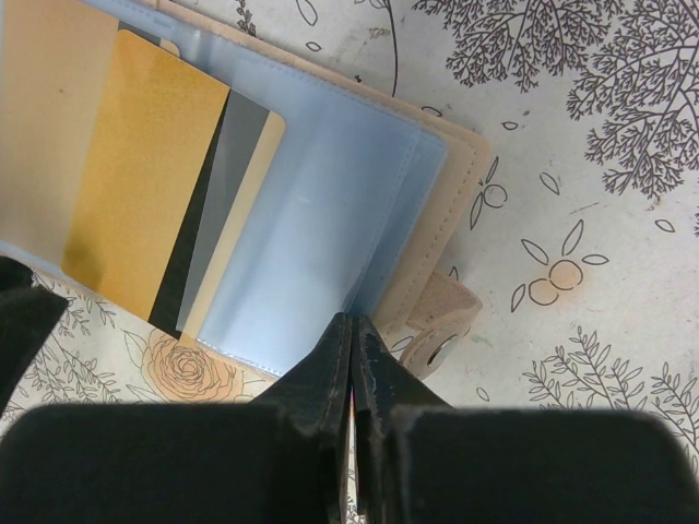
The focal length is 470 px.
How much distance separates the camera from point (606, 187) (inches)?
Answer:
5.0 in
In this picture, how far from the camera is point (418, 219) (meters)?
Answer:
0.134 m
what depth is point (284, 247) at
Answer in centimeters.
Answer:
14.4 cm
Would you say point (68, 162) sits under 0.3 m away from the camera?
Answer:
Yes
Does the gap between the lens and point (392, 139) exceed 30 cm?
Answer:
No
